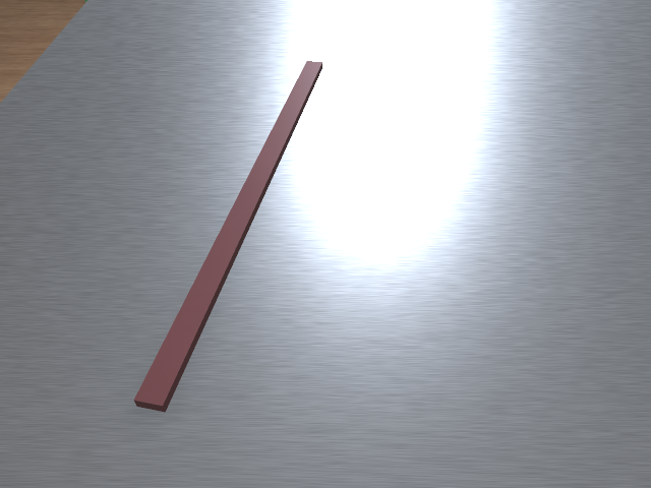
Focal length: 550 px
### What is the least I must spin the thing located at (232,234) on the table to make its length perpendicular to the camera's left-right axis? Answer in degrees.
13

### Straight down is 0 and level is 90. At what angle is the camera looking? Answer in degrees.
45

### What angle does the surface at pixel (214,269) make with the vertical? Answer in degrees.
90

